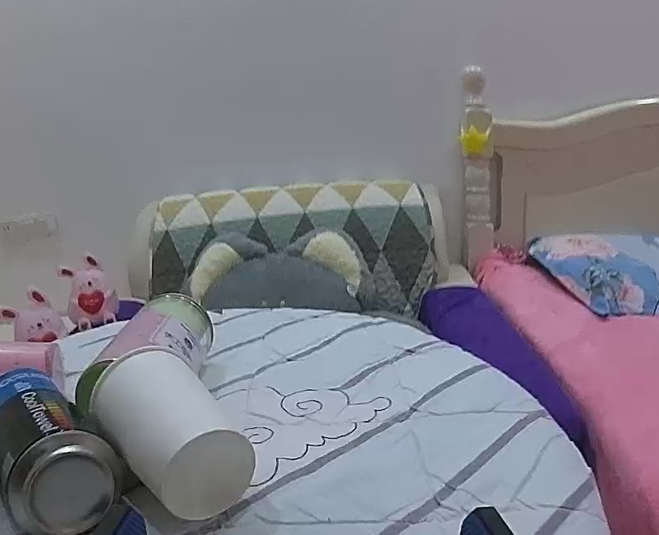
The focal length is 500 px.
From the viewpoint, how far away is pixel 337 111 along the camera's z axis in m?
1.229

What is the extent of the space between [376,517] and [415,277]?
893mm

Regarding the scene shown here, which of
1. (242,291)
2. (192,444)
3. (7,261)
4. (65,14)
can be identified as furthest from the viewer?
(7,261)

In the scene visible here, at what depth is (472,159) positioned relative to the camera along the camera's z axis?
1.207 meters

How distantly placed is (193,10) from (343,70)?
0.426 metres

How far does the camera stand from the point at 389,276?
1.082m

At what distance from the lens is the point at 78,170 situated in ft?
4.184

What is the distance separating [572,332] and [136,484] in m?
0.778

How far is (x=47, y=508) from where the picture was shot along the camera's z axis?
0.187 metres

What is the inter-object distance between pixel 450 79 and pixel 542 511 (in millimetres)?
1181

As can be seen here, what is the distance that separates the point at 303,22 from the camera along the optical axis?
3.821 ft

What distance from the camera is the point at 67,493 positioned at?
0.639ft

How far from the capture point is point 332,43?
1.180 meters

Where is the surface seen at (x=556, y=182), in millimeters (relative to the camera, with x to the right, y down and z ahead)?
(596, -252, 1211)

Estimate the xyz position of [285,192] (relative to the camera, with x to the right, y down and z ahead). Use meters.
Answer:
(-0.105, -0.184, 1.199)

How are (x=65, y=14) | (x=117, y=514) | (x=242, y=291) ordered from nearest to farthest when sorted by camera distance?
(x=117, y=514) → (x=242, y=291) → (x=65, y=14)

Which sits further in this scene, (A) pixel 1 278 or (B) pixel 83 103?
(A) pixel 1 278

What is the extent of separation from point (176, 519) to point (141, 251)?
101.9cm

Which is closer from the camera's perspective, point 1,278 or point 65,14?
point 65,14

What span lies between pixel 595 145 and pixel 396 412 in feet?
3.888

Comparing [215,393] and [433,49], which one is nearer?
[215,393]

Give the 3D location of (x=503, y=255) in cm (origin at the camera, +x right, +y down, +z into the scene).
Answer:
(44.7, -4.6, 122.9)

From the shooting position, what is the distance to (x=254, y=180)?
1281 millimetres
